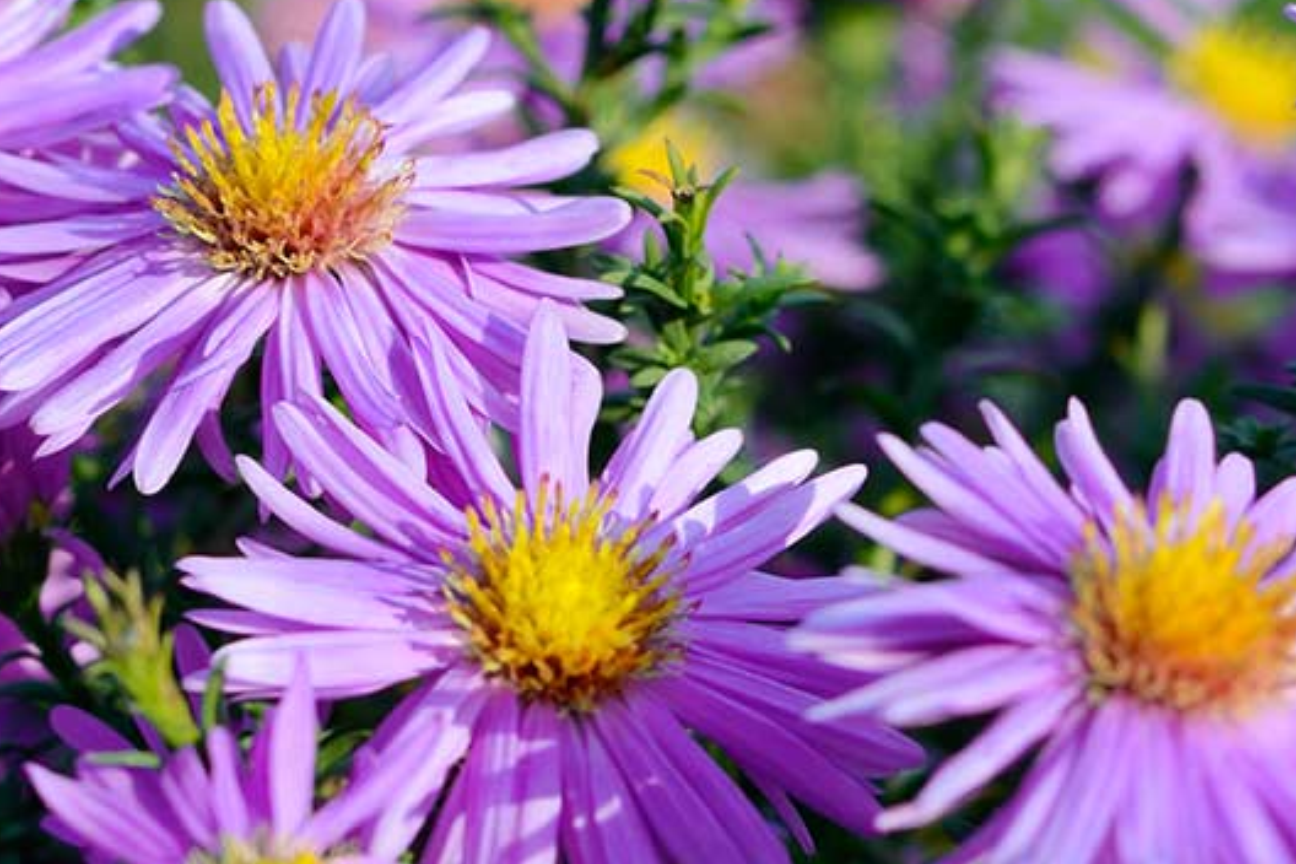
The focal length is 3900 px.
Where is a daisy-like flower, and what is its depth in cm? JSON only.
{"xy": [1181, 703], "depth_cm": 17.3}
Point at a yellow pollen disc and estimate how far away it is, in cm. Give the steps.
Position in the image: (285, 187)
Edge pixels: (155, 195), (408, 177)
Size in the image = √((408 − 155)² + (195 − 177)²) = 254 px
Physical size ≈ 1.3 cm
Depth = focal length × physical size ÷ size in the image = 3900 × 1.3 ÷ 254 = 20.0 cm
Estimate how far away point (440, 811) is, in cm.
17.7
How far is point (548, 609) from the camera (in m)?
0.179
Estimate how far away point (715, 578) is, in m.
0.184
